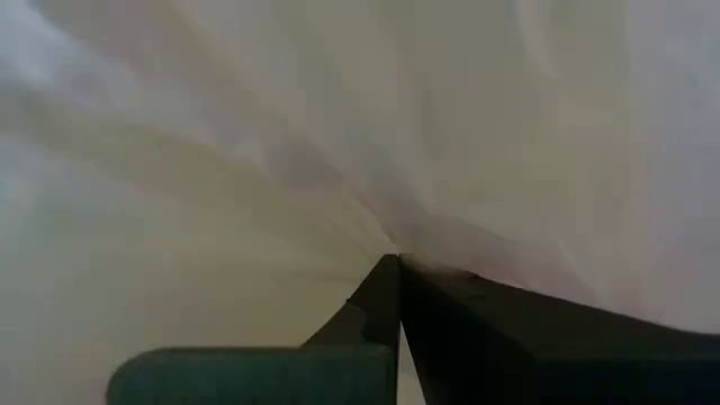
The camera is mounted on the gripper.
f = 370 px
* **closest between the point at (305, 324) and the point at (504, 321):** point at (504, 321)
* **line length the point at (397, 279) to the point at (351, 339) (meters):** 0.030
* **the point at (277, 359) observed depth (meters):** 0.037
* **depth reading for the point at (390, 329) (meters):** 0.065
* **sensor-to-point at (397, 279) distance (meters):** 0.088
* **the point at (351, 339) distance from viewpoint (meters):** 0.060
